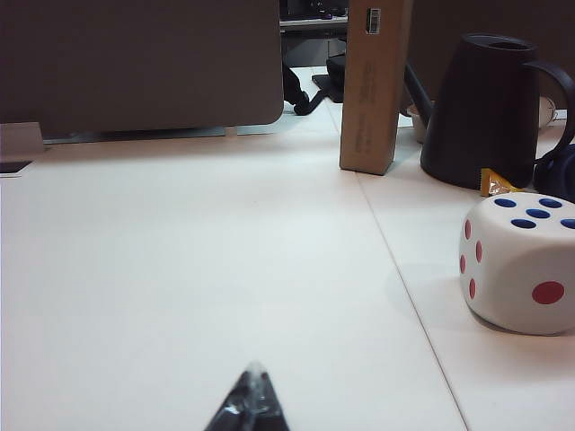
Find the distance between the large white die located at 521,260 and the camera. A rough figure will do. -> Around 280 mm.
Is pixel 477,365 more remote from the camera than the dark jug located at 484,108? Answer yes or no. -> no
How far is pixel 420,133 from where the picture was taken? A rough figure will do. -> It's 707 mm away.
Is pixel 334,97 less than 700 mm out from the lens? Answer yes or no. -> no
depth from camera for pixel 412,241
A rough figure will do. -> Estimated at 431 mm.
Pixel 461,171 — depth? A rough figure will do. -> 543 mm from the camera.
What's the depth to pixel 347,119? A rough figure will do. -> About 580 mm.
